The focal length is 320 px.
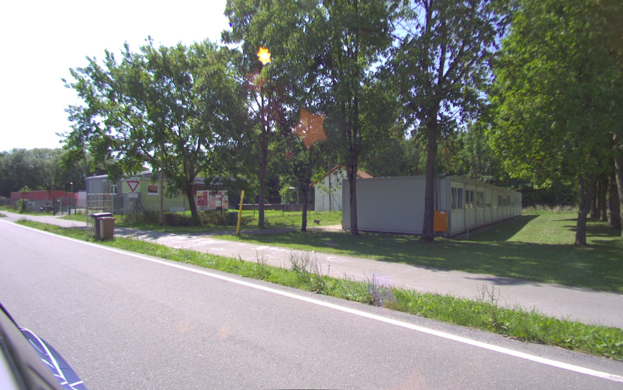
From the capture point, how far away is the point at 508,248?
11.1 metres

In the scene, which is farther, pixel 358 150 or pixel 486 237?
pixel 486 237

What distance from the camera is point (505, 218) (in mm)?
30377

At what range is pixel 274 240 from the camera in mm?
12561

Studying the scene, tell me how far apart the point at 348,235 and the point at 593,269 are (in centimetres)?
928

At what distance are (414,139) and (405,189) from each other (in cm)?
517

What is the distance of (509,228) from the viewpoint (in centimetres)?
2115

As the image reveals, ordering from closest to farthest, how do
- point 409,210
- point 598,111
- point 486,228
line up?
point 598,111
point 409,210
point 486,228

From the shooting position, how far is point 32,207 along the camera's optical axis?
41202 millimetres

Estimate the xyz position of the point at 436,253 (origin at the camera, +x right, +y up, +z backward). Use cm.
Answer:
(389, -176, -974)

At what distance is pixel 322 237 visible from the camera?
14387 mm

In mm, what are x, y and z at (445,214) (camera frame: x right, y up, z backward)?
(6348, -922, -14857)

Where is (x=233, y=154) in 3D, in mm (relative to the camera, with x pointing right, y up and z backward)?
(-3842, 2008, -16966)

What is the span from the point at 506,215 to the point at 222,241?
29.4 metres

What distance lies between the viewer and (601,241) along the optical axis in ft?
41.2

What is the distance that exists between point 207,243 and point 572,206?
61656 millimetres

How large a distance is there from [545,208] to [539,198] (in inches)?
69.8

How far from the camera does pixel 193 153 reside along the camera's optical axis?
21903 millimetres

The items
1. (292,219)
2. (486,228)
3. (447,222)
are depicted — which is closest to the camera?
(447,222)

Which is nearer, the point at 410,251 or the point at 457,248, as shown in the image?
the point at 410,251

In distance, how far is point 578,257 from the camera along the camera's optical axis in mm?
9192

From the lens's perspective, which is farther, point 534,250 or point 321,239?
point 321,239

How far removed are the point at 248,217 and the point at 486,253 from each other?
821 inches
